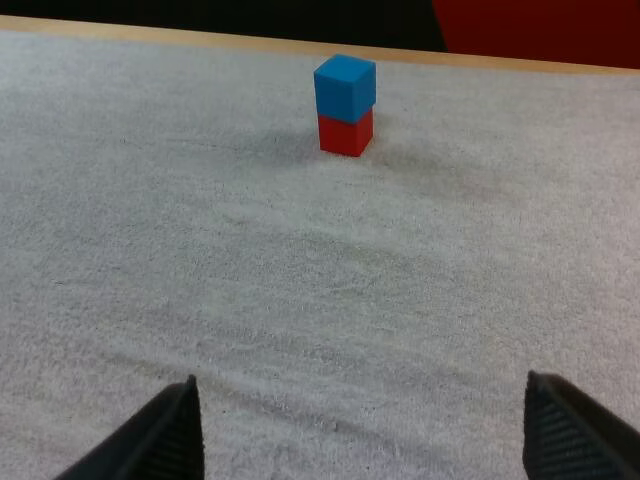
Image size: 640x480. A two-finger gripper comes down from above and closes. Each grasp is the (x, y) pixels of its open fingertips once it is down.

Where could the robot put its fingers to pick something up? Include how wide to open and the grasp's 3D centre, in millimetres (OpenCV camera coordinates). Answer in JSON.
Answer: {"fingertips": [[309, 90], [374, 115]], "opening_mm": 76, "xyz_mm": [12, -131, 543]}

